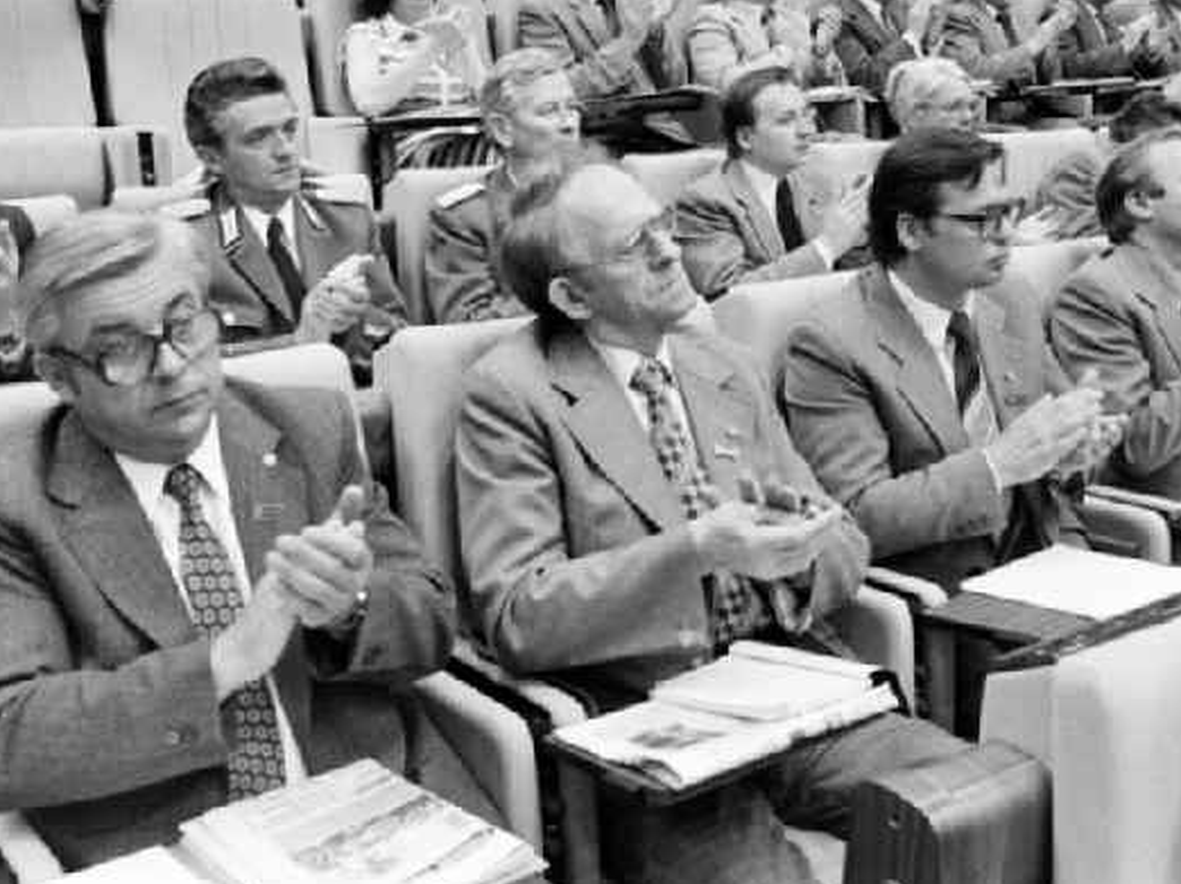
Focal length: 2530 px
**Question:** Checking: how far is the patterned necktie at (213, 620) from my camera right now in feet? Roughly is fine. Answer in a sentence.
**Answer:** The depth is 10 ft.

